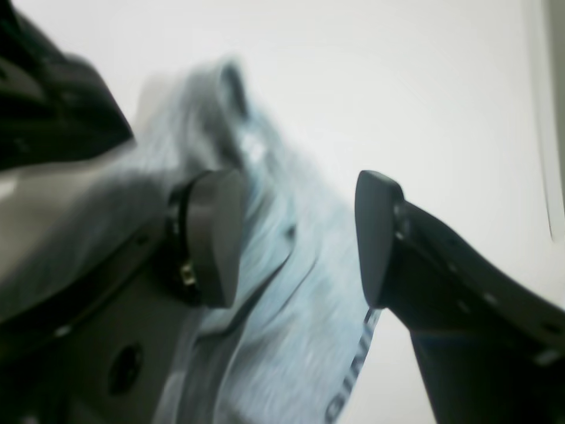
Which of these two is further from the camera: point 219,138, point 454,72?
Point 454,72.

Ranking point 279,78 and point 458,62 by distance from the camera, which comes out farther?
Point 458,62.

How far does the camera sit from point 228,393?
21.1 cm.

